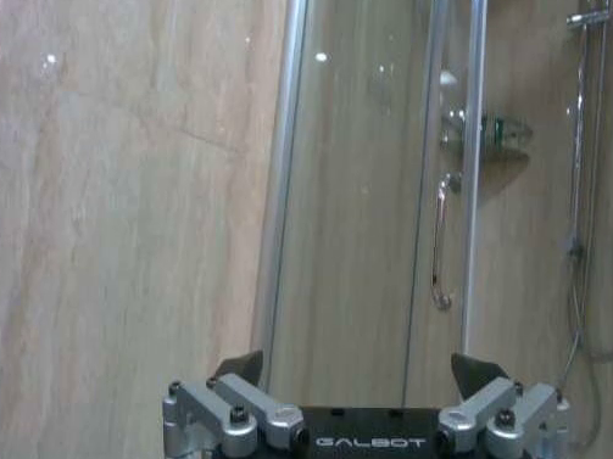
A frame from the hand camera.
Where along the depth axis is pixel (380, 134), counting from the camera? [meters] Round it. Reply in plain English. Pixel (380, 134) has a depth from the camera of 0.71m.
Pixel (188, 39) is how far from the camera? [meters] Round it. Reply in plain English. The distance from the camera to pixel (188, 39) is 0.78m.
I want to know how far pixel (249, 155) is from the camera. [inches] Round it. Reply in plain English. Measured from the camera, pixel (249, 155) is 34in away.
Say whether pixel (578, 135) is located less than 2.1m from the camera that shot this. Yes
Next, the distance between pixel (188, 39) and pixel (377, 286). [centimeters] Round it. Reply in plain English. Pixel (188, 39) and pixel (377, 286) sit about 50cm from each other.
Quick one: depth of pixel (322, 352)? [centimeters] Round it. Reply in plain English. Pixel (322, 352) sits 75cm from the camera.
